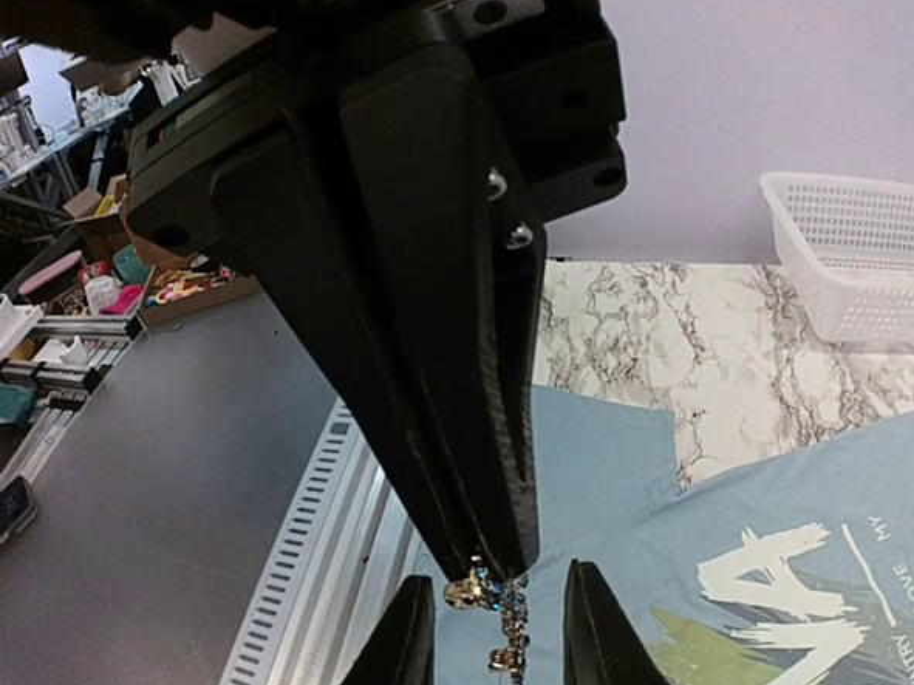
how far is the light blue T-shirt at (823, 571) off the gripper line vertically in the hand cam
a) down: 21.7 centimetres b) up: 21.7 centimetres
a
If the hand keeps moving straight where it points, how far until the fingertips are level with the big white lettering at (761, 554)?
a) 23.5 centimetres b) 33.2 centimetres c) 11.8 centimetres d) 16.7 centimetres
d
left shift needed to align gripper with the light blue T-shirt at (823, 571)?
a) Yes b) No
b
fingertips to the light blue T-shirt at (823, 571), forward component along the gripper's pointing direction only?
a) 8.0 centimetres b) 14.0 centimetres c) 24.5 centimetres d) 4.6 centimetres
b
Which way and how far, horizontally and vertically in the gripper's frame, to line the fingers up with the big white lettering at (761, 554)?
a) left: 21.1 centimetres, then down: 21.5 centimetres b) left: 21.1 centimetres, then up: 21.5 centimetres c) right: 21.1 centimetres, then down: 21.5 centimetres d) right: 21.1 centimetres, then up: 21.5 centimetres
c
